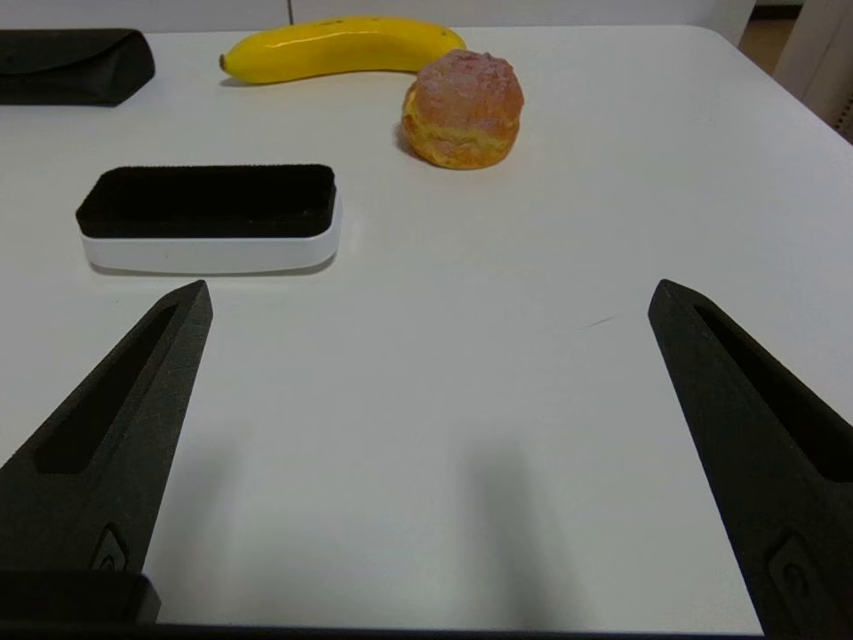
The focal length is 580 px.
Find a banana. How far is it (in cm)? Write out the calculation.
Pixel: (352, 43)
Endpoints: (221, 56), (460, 37)
Size in pixels = √((460 − 221)² + (56 − 37)²) = 240 px
Physical size ≈ 18.8 cm
Depth = focal length × physical size / size in pixels = 580 × 18.8 / 240 = 45.4 cm
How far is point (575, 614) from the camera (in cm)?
17.1
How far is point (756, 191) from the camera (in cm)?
33.8
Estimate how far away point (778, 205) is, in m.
0.326
